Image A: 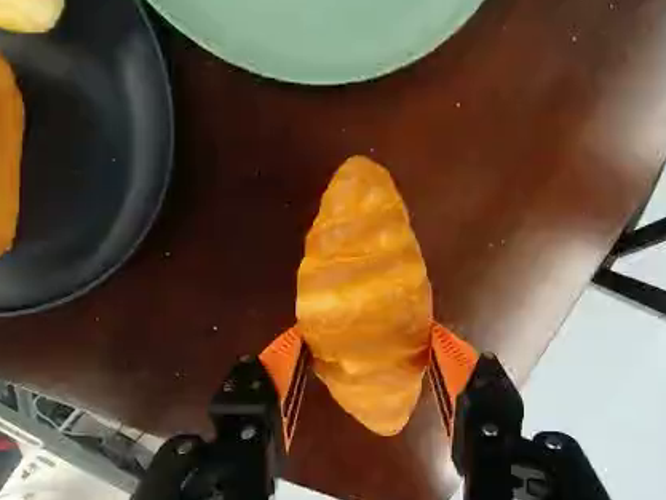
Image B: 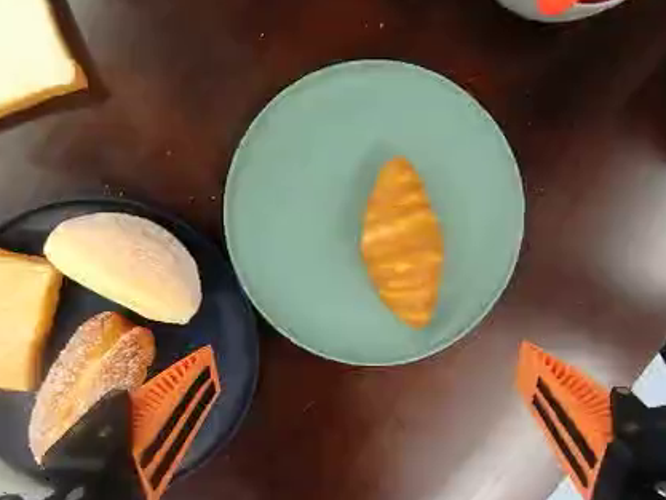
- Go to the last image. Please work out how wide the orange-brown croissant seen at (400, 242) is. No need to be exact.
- 66mm
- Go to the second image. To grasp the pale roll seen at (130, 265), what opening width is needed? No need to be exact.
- 65mm
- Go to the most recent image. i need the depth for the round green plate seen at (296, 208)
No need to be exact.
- 320mm
